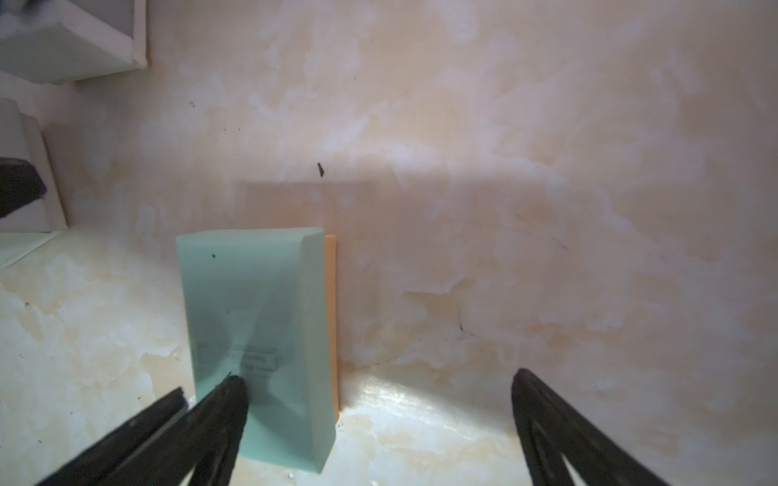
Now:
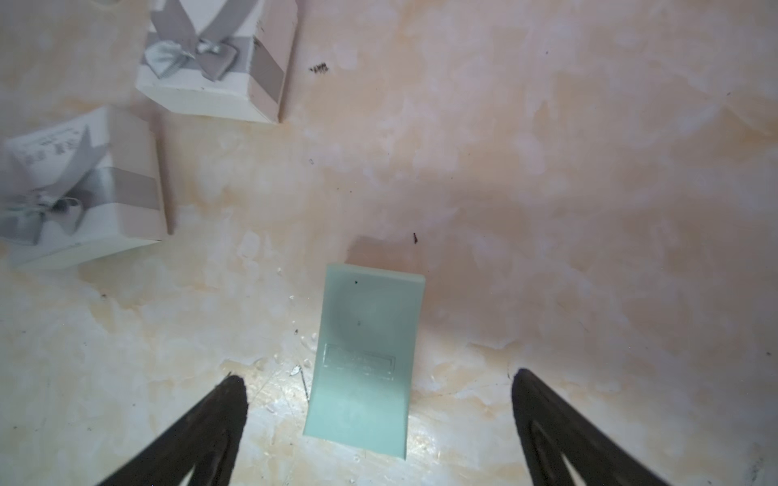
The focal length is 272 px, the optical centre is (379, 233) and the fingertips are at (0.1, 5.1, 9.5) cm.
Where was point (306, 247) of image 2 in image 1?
[201, 209]
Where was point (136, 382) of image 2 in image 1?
[69, 389]
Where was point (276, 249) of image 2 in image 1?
[172, 219]
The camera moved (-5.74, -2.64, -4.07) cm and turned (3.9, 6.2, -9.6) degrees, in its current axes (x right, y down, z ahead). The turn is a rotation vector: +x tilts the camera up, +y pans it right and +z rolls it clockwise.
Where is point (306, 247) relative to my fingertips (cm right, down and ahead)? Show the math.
Match in image 1: (201, 209)
Lens distortion: small
With the camera's turn undone = (201, 209) rotated by (-3.9, -6.2, 9.6) degrees = (163, 192)
Parallax in x = 163 − 306 = -143 px
Pixels from centre = 163 − 379 = -216 px
Depth = (focal length × move right − pixels from centre × move ahead) / parallax = (272 × (-5.74) − (-216) × (-4.07)) / (-143) = (-1561.28 − 879.12) / (-143) = -2440.4 / (-143) = 17.1 cm
Right of the camera = (x − centre x) × depth / focal length = (306 − 379) × 17.1 / 272 = -4.6 cm
Down from the camera = (y − centre y) × depth / focal length = (247 − 233) × 17.1 / 272 = 0.9 cm
From the fingertips = (right, down, depth) − fingertips = (-4.6, 0.9, 17.1) − (0.1, 5.1, 9.5) = (-4.7, -4.2, 7.6) cm
Is that point where the fingertips would close? no
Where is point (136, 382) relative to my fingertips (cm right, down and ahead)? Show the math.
Match in image 1: (69, 389)
Lens distortion: small
With the camera's turn undone = (69, 389) rotated by (-3.9, -6.2, 9.6) degrees = (-54, 373)
Parallax in x = -54 − 136 = -190 px
Pixels from centre = -54 − 379 = -433 px
Depth = (focal length × move right − pixels from centre × move ahead) / parallax = (272 × (-5.74) − (-433) × (-4.07)) / (-190) = (-1561.28 − 1762.31) / (-190) = -3323.59 / (-190) = 17.5 cm
Right of the camera ≈ -15.6 cm
Down from the camera ≈ 9.0 cm
From the fingertips = (right, down, depth) − fingertips = (-15.6, 9.0, 17.5) − (0.1, 5.1, 9.5) = (-15.7, 3.9, 8.0) cm
Is that point where the fingertips would close? no
